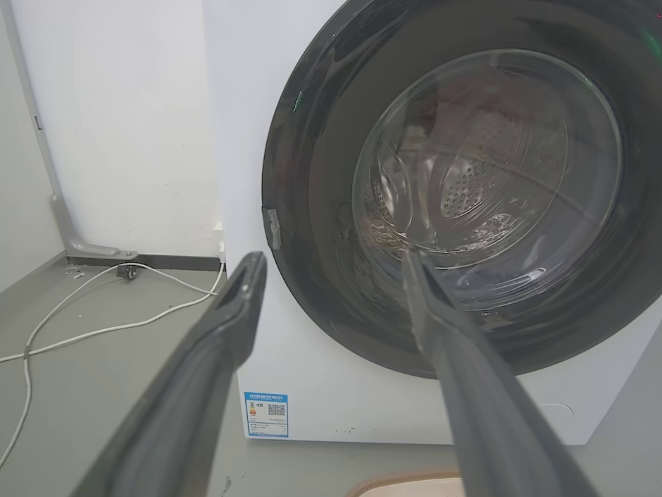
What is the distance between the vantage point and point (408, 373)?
0.472 metres

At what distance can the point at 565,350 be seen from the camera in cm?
43.9

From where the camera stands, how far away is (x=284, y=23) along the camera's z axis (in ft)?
1.028

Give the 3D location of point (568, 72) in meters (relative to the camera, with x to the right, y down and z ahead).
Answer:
(0.237, -0.175, 0.323)

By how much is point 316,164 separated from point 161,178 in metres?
0.849

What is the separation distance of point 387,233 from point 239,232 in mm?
186

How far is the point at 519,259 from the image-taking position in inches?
17.79

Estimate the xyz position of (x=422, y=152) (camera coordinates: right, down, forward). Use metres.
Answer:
(0.109, -0.116, 0.407)

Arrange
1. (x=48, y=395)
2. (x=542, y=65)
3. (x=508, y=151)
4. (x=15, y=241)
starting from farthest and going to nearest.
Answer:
(x=15, y=241), (x=48, y=395), (x=508, y=151), (x=542, y=65)

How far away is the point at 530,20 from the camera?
0.292 m

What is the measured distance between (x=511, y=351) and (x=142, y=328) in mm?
898

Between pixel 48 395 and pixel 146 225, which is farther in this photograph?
pixel 146 225

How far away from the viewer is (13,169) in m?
0.909

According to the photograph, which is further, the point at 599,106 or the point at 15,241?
the point at 15,241

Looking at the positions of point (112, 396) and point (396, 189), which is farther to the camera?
point (112, 396)

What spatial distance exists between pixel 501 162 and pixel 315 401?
451mm

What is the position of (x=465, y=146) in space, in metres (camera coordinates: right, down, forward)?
(0.162, -0.123, 0.404)

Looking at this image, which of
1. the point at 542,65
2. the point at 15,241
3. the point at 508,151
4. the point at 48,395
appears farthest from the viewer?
the point at 15,241

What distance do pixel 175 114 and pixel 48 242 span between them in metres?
0.584

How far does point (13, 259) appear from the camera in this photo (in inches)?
37.68

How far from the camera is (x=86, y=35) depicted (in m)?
0.836

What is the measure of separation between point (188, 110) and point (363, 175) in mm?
741

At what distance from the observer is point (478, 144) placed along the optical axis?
0.402 metres
